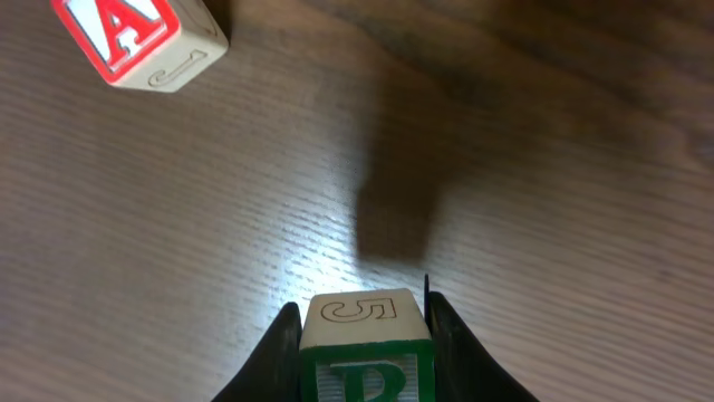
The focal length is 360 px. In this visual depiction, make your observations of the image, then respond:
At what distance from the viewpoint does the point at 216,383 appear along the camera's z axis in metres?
0.158

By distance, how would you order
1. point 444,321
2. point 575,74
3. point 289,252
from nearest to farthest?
point 444,321
point 575,74
point 289,252

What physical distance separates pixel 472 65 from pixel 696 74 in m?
0.068

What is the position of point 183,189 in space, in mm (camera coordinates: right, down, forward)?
(-66, -4, 140)

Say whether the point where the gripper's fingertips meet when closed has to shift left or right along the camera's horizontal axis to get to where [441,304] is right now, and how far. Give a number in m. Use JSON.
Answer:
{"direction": "right", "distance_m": 0.022}

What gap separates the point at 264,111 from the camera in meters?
0.130

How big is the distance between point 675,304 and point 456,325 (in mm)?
105

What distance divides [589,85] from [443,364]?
0.100m

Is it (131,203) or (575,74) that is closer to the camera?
(575,74)

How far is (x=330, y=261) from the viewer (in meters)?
0.139

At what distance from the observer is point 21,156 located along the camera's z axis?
146 millimetres

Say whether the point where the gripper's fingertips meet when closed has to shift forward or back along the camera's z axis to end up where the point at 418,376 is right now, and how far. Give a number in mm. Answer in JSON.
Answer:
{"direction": "back", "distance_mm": 19}

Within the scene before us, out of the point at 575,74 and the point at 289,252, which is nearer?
the point at 575,74

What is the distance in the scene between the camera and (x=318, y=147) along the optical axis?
130 millimetres

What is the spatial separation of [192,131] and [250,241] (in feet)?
0.154

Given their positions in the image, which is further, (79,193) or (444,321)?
(79,193)

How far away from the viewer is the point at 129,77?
0.104 m

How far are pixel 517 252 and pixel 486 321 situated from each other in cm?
2.9

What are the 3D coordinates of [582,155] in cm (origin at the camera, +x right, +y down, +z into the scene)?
(7.7, -1.5, 12.0)

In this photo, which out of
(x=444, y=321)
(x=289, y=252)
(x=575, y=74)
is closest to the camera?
(x=444, y=321)

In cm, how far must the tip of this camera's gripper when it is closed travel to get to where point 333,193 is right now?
5.4

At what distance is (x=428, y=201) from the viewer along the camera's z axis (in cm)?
13.0

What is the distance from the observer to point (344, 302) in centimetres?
9.5

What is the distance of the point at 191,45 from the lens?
4.22 inches

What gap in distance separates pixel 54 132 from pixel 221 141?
0.070 m

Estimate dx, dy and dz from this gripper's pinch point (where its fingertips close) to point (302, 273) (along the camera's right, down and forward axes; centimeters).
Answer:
(-2.0, -0.6, 4.7)

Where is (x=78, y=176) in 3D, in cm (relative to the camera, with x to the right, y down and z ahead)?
(-11.1, -0.9, 14.5)
